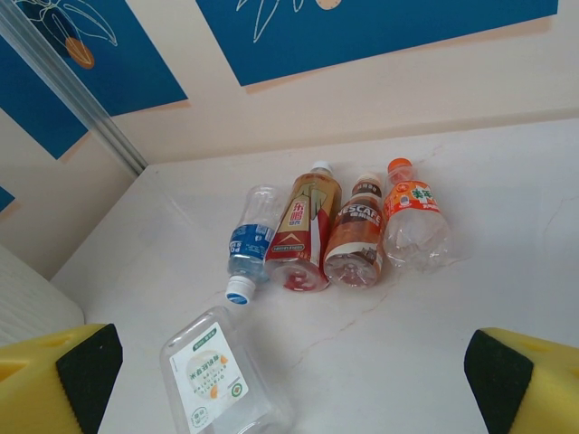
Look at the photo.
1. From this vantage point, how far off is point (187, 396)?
316 millimetres.
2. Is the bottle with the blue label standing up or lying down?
It is lying down on its side.
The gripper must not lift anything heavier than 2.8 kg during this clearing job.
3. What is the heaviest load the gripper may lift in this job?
The gripper may lift at most 2.8 kg.
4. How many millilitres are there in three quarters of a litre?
There are 750 millilitres in three quarters of a litre.
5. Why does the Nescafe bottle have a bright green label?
The Nescafe bottle's label isn't bright green; it is brown.
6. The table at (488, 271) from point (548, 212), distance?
92 millimetres.
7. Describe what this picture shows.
Several plastic drink bottles and a clear labelled container lie on a pale surface by a wall, with yellow and black gripper fingers at the lower edges.
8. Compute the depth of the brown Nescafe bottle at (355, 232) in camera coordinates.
357 millimetres.
